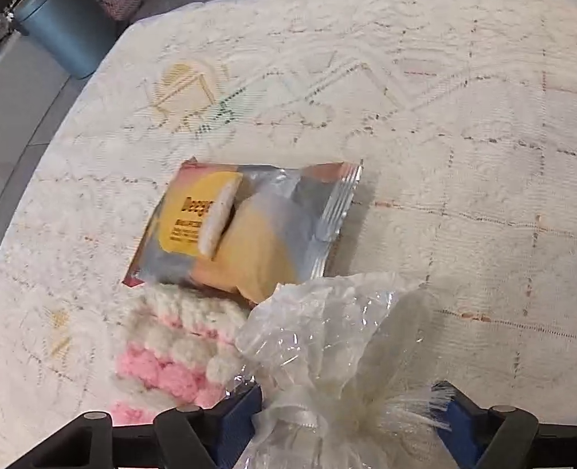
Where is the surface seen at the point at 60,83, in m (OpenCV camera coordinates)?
(-0.889, -0.602, 1.418)

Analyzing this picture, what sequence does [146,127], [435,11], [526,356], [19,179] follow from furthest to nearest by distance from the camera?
[19,179], [146,127], [435,11], [526,356]

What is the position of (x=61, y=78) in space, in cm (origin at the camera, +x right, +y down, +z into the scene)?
(-89.1, -62.2, 141.9)

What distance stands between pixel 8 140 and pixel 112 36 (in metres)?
0.524

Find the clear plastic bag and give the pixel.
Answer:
(333,342)

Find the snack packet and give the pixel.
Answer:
(242, 228)

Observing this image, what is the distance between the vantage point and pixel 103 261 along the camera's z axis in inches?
9.05

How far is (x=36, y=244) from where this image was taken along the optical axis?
0.882 ft

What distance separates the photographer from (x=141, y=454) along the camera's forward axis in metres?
0.083

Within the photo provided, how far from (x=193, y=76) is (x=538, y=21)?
0.216 metres

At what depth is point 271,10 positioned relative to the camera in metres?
0.269

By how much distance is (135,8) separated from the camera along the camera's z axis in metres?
1.455

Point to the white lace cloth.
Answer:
(488,148)

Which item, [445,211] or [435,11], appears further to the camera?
[435,11]

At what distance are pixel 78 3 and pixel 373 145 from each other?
1516mm

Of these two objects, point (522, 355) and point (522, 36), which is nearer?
point (522, 355)

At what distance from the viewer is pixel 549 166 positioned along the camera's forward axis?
17.1 centimetres

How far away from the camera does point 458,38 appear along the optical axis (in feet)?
0.710

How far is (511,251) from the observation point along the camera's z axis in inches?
6.40

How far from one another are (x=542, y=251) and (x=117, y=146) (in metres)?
0.257
